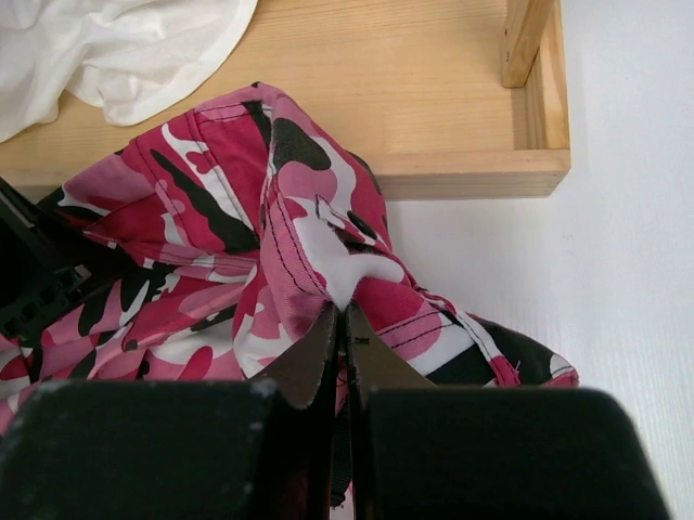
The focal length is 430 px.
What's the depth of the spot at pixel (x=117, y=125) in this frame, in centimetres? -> About 39.6cm from the camera.
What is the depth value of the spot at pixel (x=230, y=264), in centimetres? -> I'd say 33.8cm.
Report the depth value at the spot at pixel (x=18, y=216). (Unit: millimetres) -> Its depth is about 249mm.
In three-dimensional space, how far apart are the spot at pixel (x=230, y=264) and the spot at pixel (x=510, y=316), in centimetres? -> The distance is about 21.8cm.
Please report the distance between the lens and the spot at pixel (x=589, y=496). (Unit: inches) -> About 1.2in from the camera.
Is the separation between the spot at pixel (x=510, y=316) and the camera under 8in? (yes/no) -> no
